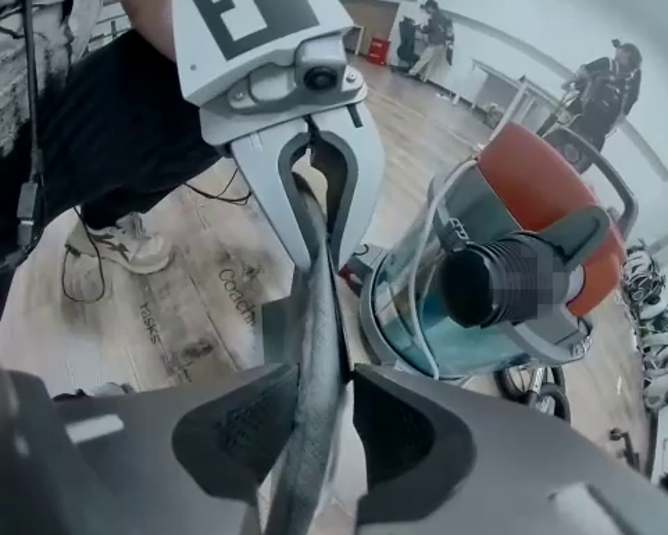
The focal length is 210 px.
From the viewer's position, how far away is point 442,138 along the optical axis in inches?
49.81

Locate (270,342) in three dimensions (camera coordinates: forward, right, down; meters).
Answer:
(0.400, -0.128, 0.152)

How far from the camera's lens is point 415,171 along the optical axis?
886mm

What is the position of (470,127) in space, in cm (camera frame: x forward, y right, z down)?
(177.5, 147.4, -149.6)

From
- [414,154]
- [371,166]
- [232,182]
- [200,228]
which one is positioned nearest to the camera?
[371,166]

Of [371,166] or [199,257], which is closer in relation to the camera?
[371,166]

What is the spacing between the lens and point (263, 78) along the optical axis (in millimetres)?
89

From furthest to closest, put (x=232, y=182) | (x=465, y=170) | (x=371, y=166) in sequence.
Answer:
1. (x=232, y=182)
2. (x=465, y=170)
3. (x=371, y=166)

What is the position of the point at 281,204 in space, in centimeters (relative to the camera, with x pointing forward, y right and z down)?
(12.3, -3.2, -3.8)

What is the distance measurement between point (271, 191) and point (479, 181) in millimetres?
196

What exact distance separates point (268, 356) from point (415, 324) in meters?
0.282

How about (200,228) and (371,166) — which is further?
(200,228)

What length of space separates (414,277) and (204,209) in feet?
1.871

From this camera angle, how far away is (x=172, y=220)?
488mm

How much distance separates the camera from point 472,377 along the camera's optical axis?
438 millimetres

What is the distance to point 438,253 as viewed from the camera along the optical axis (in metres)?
0.220

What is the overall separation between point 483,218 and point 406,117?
162.0 centimetres

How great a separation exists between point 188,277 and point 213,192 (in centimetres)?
29.2

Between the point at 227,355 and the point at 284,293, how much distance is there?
175mm

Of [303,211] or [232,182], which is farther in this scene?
[232,182]

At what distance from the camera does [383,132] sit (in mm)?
1050

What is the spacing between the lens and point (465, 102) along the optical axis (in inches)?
109.22

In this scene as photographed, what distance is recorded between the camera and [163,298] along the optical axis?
0.387 m
